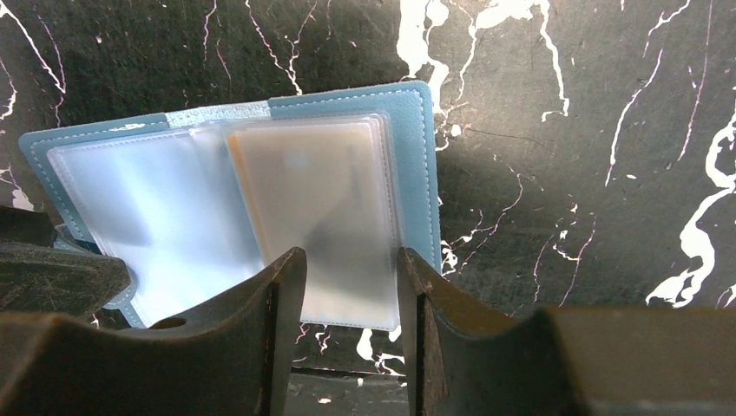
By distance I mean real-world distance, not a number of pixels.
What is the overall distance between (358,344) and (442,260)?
0.07 meters

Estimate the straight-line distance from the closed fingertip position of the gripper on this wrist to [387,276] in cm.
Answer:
3.2

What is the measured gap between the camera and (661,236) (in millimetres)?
173

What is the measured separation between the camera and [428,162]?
0.15 meters

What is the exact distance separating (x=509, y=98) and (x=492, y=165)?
0.091 feet

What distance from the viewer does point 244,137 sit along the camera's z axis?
14.6 cm

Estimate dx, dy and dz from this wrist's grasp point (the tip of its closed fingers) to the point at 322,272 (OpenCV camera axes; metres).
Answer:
(-0.013, 0.010, 0.023)

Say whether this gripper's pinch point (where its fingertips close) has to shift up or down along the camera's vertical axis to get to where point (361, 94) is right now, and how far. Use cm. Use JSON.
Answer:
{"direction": "up", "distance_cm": 6.2}

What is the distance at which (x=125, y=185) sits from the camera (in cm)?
15.3

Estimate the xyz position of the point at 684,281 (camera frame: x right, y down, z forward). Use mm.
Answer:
(157, 34, 185)

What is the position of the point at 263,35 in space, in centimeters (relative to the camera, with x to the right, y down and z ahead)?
(-3.8, -6.3, 13.4)

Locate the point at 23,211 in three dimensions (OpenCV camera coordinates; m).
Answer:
(-0.140, 0.000, 0.150)

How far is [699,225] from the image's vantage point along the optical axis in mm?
170

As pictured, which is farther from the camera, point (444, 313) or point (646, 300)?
point (646, 300)

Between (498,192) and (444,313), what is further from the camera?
(498,192)

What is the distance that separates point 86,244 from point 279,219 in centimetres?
9.1

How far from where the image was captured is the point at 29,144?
152 millimetres

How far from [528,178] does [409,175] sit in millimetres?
52

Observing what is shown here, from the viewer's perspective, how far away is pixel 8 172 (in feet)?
0.52

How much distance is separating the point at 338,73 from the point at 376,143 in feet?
0.10

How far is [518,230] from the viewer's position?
17.2cm

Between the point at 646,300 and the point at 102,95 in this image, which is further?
the point at 646,300

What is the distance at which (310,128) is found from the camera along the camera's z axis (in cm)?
14.3

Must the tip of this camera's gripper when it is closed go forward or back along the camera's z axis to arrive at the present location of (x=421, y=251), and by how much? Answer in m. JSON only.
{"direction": "forward", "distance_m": 0.021}

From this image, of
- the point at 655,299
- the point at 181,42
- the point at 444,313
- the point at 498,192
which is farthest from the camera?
the point at 655,299

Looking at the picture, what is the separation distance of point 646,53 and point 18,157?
0.25 metres

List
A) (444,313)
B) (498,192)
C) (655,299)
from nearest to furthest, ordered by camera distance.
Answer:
(444,313) → (498,192) → (655,299)
